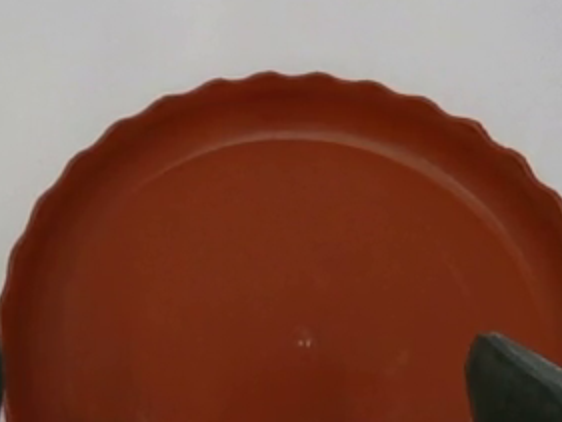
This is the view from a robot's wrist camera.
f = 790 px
Seen from the camera, point (165, 301) lies at a depth of 9 in.
The distance of point (397, 171) from point (273, 321) is about 3 in.
The estimated depth of point (397, 171) from the camera is 11 in.
The camera sees point (411, 177) at a depth of 11 in.
The distance between the lens and point (305, 415) is 9 in.
The vector from point (425, 203) to point (415, 323) has a length of 2 in.
Relative to the camera, point (415, 323) sits at a depth of 10 in.
Going straight from point (411, 177) to point (305, 415) covers 4 in.
